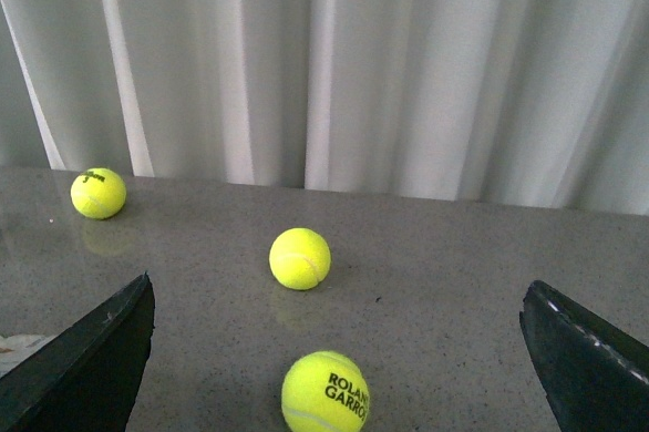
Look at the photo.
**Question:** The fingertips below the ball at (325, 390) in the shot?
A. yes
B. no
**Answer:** B. no

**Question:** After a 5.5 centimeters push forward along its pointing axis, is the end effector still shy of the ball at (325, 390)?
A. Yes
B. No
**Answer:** A. Yes

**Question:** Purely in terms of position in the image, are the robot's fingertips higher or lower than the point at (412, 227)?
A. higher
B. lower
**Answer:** B. lower

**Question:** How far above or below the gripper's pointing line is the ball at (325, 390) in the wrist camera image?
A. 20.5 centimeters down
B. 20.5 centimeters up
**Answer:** A. 20.5 centimeters down

